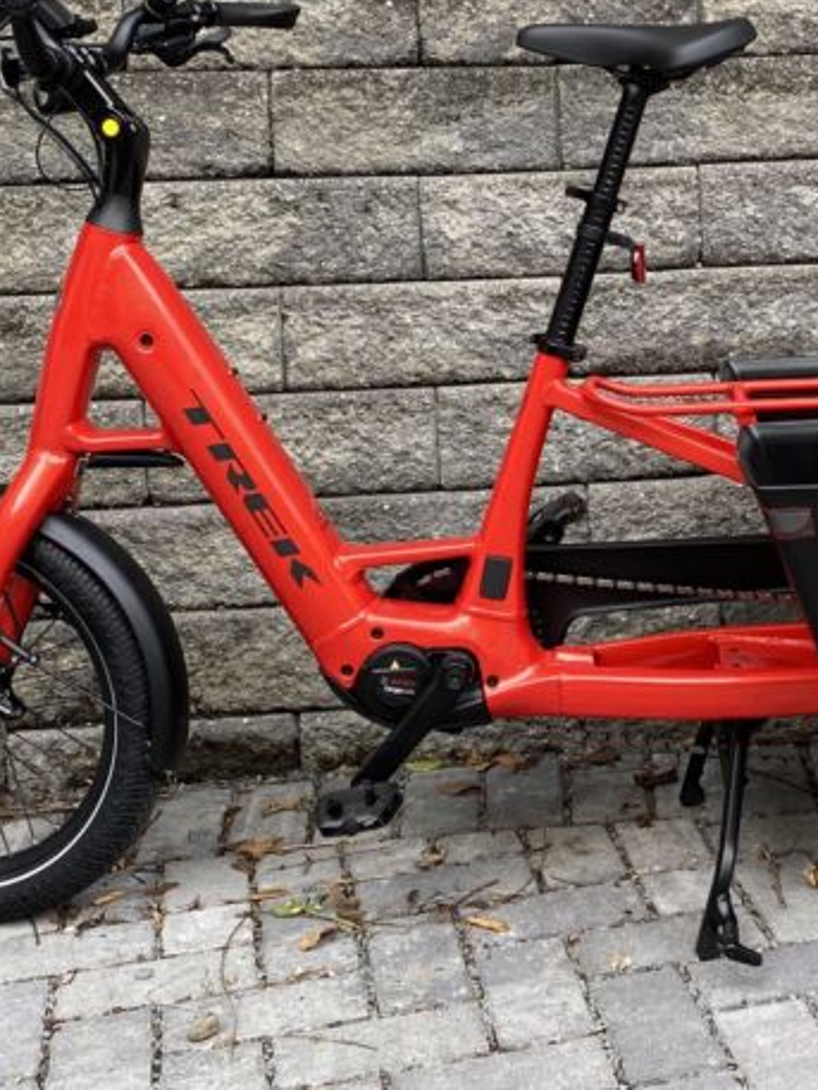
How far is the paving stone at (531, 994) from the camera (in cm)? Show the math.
Edge pixels: (538, 940), (538, 1046)
True size ≈ 19.6 cm
Size in the image = 1046 - 940 = 106 px
Focal length ≈ 1870 px
Distance from the camera = focal length · true size / size in the image = 1870 · 19.6 / 106 = 345.8 cm
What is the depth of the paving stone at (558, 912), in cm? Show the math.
Edge pixels: (498, 920), (641, 900)
True size ≈ 29.2 cm
Size in the image = √((641 - 498)² + (920 - 900)²) = 144 px
Distance from the camera = focal length · true size / size in the image = 1870 · 29.2 / 144 = 379.2 cm
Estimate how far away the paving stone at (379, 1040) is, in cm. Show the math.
Edge pixels: (275, 1067), (483, 1033)
True size ≈ 37.2 cm
Size in the image = √((483 - 275)² + (1067 - 1033)²) = 211 px
Distance from the camera = focal length · true size / size in the image = 1870 · 37.2 / 211 = 329.7 cm
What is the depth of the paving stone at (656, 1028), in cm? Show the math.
Edge pixels: (602, 981), (725, 1083)
True size ≈ 28.4 cm
Size in the image = √((725 - 602)² + (1083 - 981)²) = 160 px
Distance from the camera = focal length · true size / size in the image = 1870 · 28.4 / 160 = 331.9 cm
